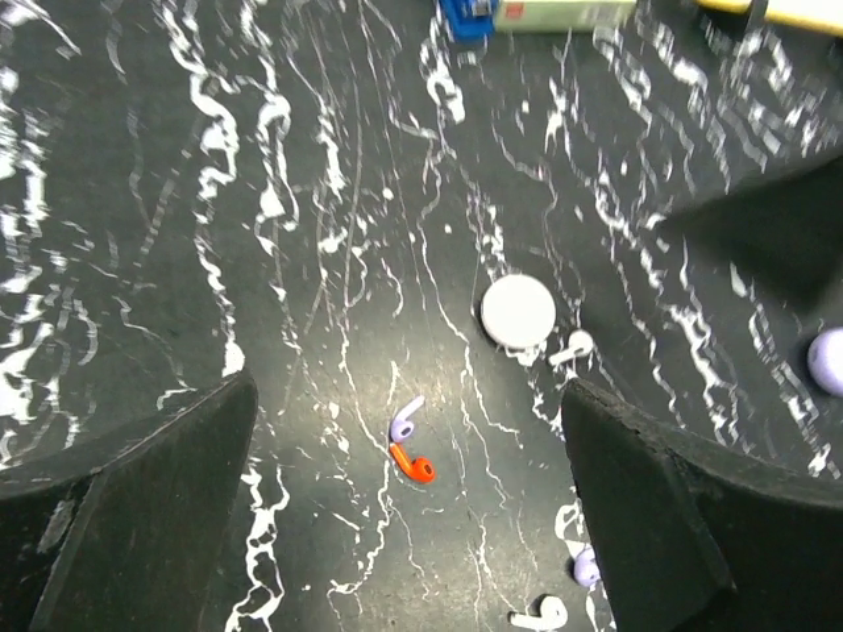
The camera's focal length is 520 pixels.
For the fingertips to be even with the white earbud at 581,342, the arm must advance 131 millimetres.
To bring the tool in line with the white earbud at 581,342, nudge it right.
